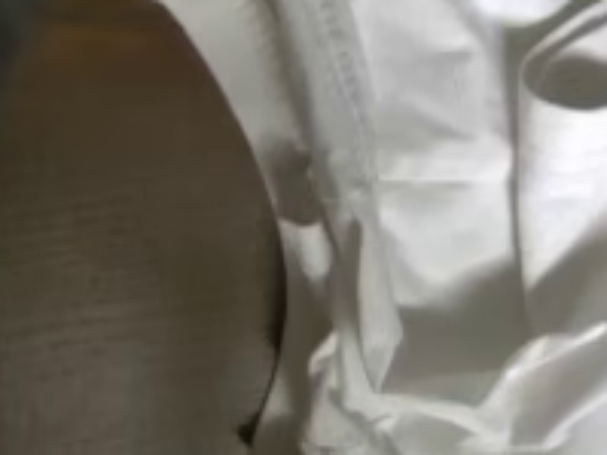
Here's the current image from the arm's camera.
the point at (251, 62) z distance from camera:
26.0 cm.
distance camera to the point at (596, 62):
25.1 cm.
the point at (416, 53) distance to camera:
24.9 cm.
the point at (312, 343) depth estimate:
27.4 cm.
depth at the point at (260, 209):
28.6 cm.
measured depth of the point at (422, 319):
26.6 cm.
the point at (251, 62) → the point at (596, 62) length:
8.8 cm.
